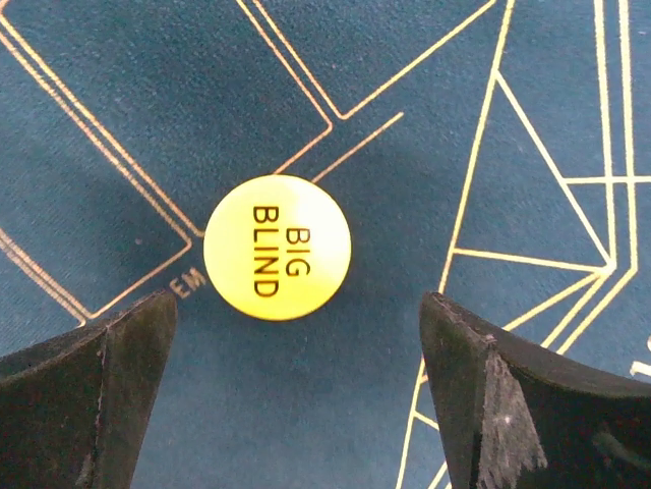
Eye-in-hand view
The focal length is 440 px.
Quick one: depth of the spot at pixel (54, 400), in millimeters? approximately 78mm
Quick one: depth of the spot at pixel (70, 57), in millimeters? approximately 136mm
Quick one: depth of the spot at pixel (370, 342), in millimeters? approximately 173mm
